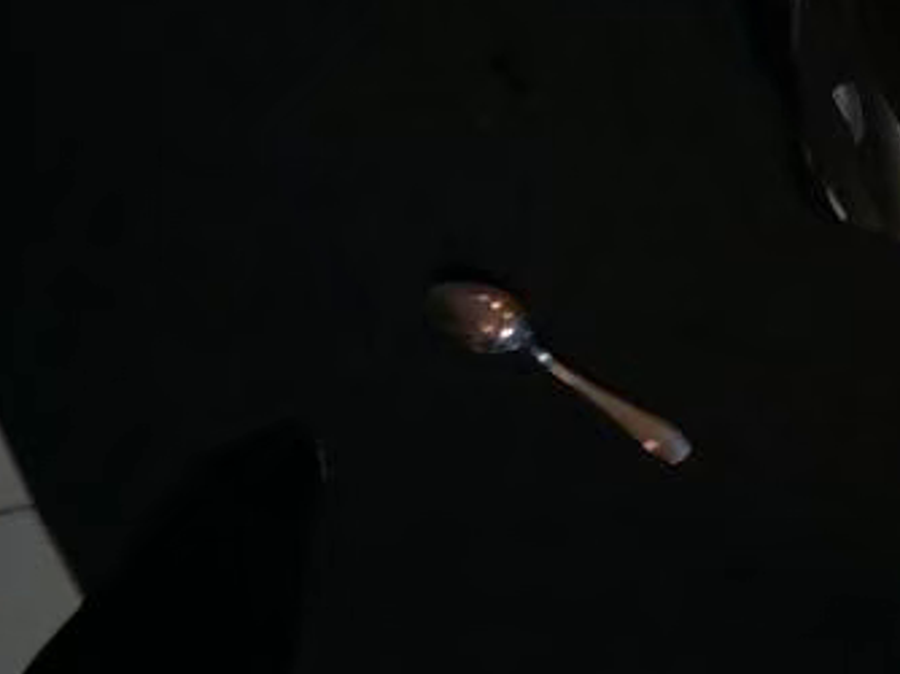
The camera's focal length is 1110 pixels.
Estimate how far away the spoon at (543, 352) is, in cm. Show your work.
Actual size ≈ 13.3 cm
Edge pixels: (433, 288), (679, 432)
Apparent size = √((679 − 433)² + (432 − 288)²) = 285 px
Depth = focal length × actual size ÷ apparent size = 1110 × 13.3 ÷ 285 = 51.8 cm
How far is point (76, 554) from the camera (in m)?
0.54
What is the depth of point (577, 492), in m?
0.52
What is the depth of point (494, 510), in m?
0.53
